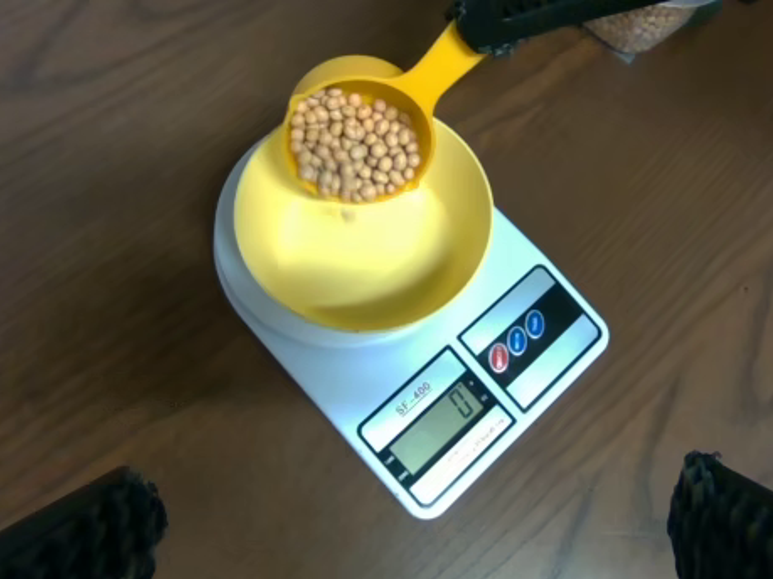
Question: If the hand keeps moving straight where it points, how far until the fingertips are level with the bright yellow scoop? Tell me briefly.
Answer: 16.5 cm.

Question: How far above or below the gripper's pointing line is the bright yellow scoop in the wrist camera image? Answer in a sentence.
Answer: Shift 3.1 cm up to line up.

Question: What's the sideways correction so the jaws line up with the bright yellow scoop? Answer in a sentence.
Answer: That's 2.5 cm to the left.

